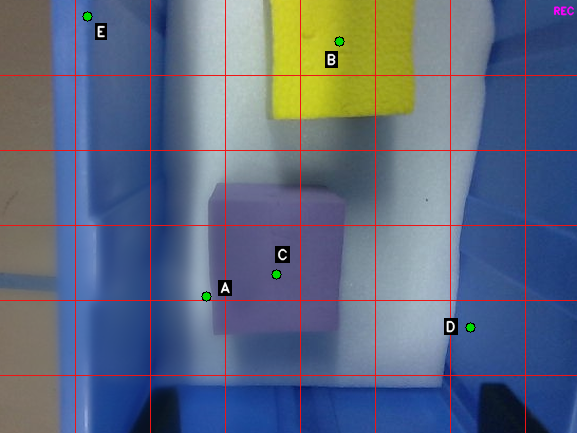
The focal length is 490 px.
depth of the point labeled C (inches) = 8.4
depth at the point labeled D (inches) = 10.5
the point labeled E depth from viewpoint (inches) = 6.0
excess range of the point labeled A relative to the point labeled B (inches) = 3.1
